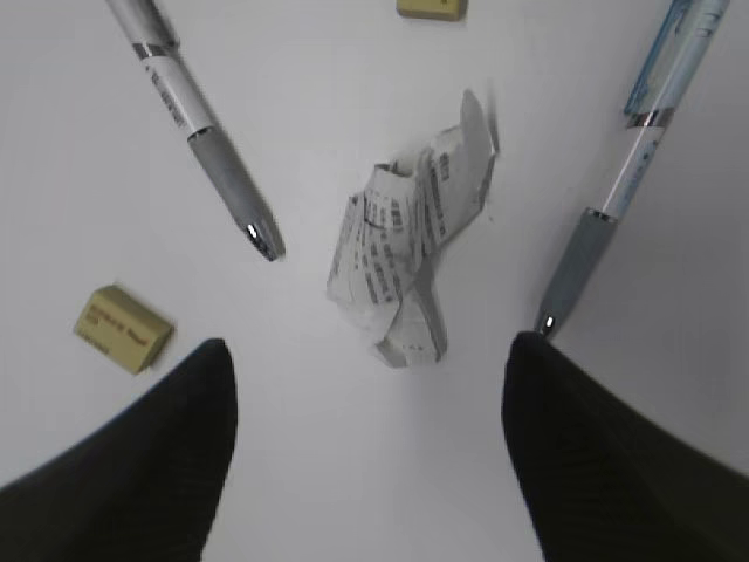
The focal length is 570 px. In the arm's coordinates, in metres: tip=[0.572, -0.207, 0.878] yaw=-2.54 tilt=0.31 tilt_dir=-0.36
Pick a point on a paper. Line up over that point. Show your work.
Paper: at (402, 219)
Going straight down, the gripper lands at: (409, 293)
Offset right in the image ≈ 0.000 m
Offset up in the image ≈ 0.028 m
Image right, in the arm's axes = (cos(yaw), sin(yaw)) = (cos(-2.54), sin(-2.54)) = (-0.824, -0.566)
Image up, in the arm's axes = (-sin(yaw), cos(yaw)) = (0.566, -0.824)
Move = offset right · image right + offset up · image up = 0.000 · (-0.824, -0.566) + 0.028 · (0.566, -0.824) = (0.016, -0.023) m
Target = tip + move = (0.572, -0.207) + (0.016, -0.023) = (0.588, -0.230) m
Distance to move = √(0.016² + (-0.023)²) = 0.028 m
Lined up before moving (within 0.02 m)? 0.028 ≥ 0.02, so no
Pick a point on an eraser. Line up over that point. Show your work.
Eraser: at (118, 324)
Going straight down, the gripper lands at: (409, 293)
Offset right in the image ≈ -0.115 m
Offset up in the image ≈ -0.018 m
Image right, in the arm's axes = (cos(yaw), sin(yaw)) = (cos(-2.54), sin(-2.54)) = (-0.824, -0.566)
Image up, in the arm's axes = (-sin(yaw), cos(yaw)) = (0.566, -0.824)
Move = offset right · image right + offset up · image up = -0.115 · (-0.824, -0.566) + (-0.018) · (0.566, -0.824) = (0.085, 0.080) m
Target = tip + move = (0.572, -0.207) + (0.085, 0.080) = (0.657, -0.127) m
Distance to move = √(0.085² + 0.080²) = 0.117 m
Lined up before moving (within 0.02 m)? 0.117 ≥ 0.02, so no
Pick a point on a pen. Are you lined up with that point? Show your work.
Pen: at (693, 20)
Going straight down, the gripper lands at: (409, 293)
Offset right in the image ≈ 0.089 m
Offset up in the image ≈ 0.088 m
Image right, in the arm's axes = (cos(yaw), sin(yaw)) = (cos(-2.54), sin(-2.54)) = (-0.824, -0.566)
Image up, in the arm's axes = (-sin(yaw), cos(yaw)) = (0.566, -0.824)
Move = offset right · image right + offset up · image up = 0.089 · (-0.824, -0.566) + 0.088 · (0.566, -0.824) = (-0.024, -0.123) m
Target = tip + move = (0.572, -0.207) + (-0.024, -0.123) = (0.548, -0.330) m
Distance to move = √((-0.024)² + (-0.123)²) = 0.125 m
Lined up (within 0.02 m)? 0.125 ≥ 0.02, so no
